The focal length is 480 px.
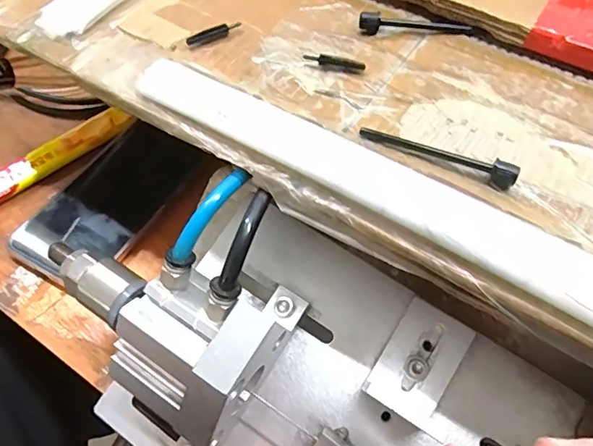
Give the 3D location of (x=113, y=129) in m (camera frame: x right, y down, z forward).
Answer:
(-0.156, -0.080, 0.409)

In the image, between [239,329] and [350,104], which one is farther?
[350,104]

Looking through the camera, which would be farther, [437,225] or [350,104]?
[350,104]

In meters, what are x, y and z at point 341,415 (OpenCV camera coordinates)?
(0.024, 0.103, 0.257)

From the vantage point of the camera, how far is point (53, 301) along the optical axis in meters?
0.33

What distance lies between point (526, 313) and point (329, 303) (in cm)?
11.6

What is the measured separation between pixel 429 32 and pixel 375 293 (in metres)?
0.16

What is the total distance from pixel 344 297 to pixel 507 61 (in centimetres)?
16.1

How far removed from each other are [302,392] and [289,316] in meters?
0.04

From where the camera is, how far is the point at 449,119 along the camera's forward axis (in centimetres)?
24.6

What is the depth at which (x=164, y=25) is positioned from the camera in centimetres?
29.2

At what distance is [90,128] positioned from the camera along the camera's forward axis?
40.5 centimetres

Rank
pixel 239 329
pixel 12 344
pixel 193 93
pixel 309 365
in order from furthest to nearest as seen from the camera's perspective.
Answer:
1. pixel 12 344
2. pixel 309 365
3. pixel 193 93
4. pixel 239 329

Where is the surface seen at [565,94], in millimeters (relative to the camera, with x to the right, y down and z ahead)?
(142, -68, 253)

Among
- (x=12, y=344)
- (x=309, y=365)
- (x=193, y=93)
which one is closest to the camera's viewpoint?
(x=193, y=93)

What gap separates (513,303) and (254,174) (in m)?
0.12

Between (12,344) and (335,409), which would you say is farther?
(12,344)

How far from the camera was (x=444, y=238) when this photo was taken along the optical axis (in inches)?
7.75

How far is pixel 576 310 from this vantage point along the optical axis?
0.18m

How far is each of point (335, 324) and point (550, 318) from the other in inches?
4.68

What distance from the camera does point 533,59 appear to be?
0.27 m

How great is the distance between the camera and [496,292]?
0.630 ft

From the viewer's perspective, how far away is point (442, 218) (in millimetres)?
200
